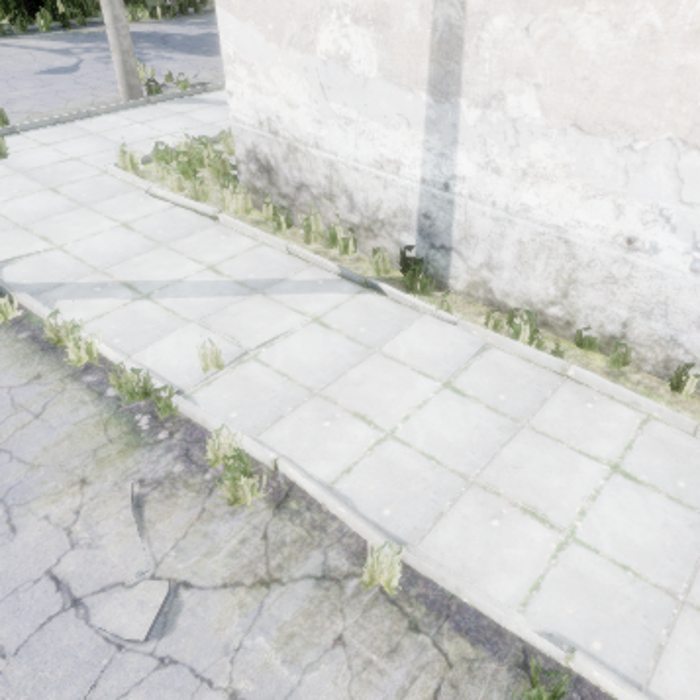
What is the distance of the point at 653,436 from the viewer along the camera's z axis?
613cm

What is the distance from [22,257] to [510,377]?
687cm

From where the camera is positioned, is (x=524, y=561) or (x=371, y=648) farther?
(x=524, y=561)

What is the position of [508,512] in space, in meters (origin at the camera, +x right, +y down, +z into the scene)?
(1.44, 1.46, 5.45)

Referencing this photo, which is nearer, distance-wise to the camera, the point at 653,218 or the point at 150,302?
the point at 653,218

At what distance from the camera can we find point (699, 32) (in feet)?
16.8

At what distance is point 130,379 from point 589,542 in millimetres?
4837

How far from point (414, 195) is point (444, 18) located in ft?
6.94

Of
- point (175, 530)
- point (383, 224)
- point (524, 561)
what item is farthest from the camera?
point (383, 224)

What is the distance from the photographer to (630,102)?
578cm

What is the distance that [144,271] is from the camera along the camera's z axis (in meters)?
9.01

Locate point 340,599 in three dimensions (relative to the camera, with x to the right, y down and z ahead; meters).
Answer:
(-0.04, 1.92, 4.88)

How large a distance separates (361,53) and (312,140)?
156 cm

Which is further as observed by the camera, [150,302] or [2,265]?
[2,265]

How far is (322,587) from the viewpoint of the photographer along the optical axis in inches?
196

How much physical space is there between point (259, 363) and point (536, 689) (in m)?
4.50

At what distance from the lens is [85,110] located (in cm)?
1430

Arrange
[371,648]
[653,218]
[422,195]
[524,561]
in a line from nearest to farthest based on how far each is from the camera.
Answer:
[371,648], [524,561], [653,218], [422,195]

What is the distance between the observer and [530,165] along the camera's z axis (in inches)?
268

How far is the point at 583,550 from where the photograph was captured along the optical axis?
5.09 m

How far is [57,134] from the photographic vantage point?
13.5 meters

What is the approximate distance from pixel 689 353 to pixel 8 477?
22.4 ft

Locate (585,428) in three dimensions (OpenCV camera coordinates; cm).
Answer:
(248, 82, 626)
